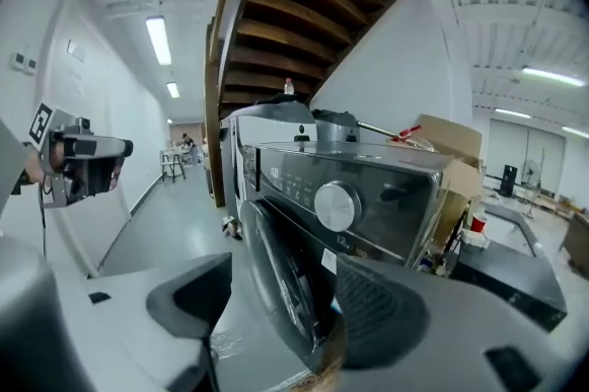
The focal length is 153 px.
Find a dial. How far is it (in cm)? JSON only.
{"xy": [338, 206], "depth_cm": 18.6}
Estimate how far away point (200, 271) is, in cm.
6.2
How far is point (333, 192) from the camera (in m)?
0.191
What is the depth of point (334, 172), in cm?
20.4
